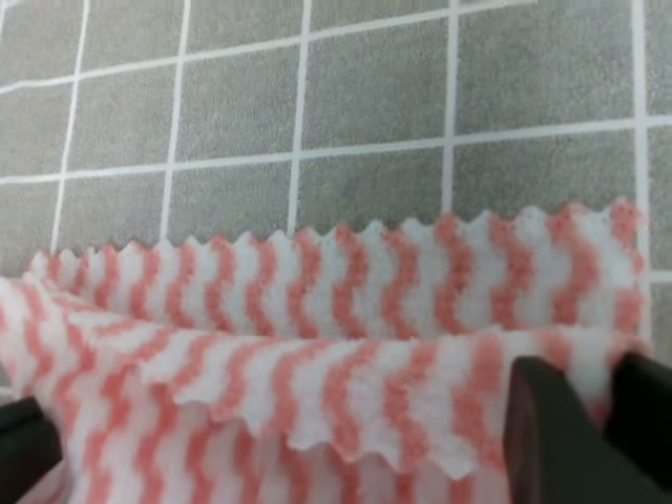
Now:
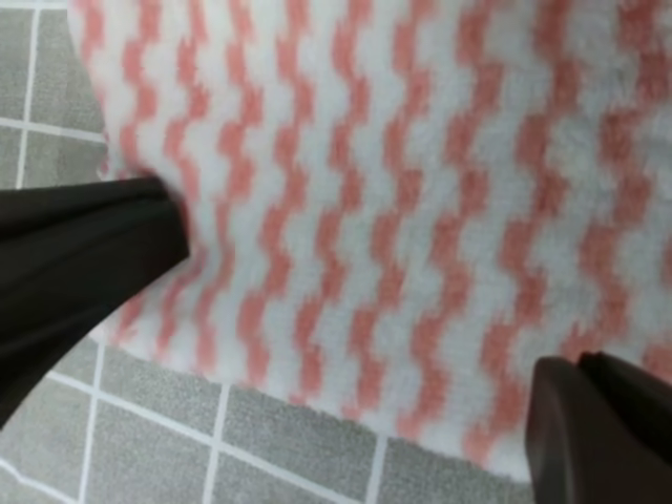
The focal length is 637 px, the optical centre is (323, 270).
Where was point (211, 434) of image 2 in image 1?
out of view
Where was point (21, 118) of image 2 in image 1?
out of view
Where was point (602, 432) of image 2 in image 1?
on the gripper
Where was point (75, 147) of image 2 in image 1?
out of view
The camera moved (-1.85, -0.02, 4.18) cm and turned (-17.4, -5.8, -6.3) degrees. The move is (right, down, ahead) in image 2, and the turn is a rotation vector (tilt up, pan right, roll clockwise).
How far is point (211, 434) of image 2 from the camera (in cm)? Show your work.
Same point in image 1: out of view, so can't triangulate
Estimated depth ≈ 17.8 cm
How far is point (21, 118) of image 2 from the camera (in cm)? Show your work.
Same point in image 1: out of view, so can't triangulate
Estimated depth ≈ 21.2 cm
